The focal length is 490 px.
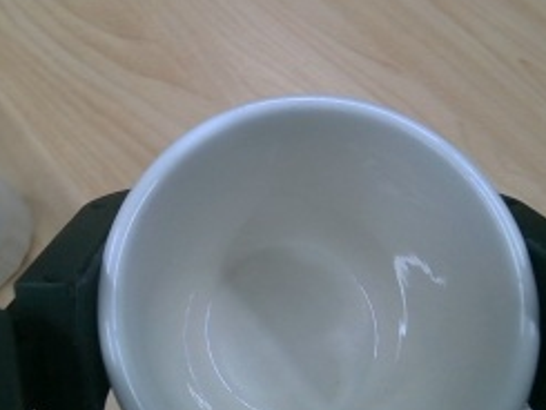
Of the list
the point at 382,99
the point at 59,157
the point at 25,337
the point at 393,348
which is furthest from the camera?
the point at 382,99

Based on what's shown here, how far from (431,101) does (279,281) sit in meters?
0.208

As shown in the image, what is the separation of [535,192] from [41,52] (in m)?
0.283

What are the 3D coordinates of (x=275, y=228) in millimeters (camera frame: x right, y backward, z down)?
(0, -96, 5)

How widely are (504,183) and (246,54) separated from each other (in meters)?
0.157

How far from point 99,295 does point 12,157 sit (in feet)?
0.688

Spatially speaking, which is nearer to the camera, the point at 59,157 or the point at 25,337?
the point at 25,337

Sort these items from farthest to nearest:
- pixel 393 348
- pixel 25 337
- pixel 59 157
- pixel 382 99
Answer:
1. pixel 382 99
2. pixel 59 157
3. pixel 393 348
4. pixel 25 337

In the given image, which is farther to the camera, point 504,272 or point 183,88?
point 183,88

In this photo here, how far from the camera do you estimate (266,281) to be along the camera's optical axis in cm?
9.8

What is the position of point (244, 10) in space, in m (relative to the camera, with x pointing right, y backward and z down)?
(-0.018, -0.290, -0.119)

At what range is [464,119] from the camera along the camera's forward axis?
0.269 metres

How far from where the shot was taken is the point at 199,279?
0.093 meters

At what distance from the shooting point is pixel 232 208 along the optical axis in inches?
3.54

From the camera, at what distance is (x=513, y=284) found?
7.4 centimetres

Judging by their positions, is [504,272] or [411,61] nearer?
[504,272]

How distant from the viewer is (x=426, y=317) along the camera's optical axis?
0.289 feet

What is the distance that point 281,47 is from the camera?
28.0 cm

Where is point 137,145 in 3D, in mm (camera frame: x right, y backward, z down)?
(-72, -251, -31)

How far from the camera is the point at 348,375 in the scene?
0.305ft

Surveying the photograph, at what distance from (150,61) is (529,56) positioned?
0.222 meters

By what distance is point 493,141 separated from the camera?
0.867 ft

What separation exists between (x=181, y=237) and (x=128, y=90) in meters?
0.202
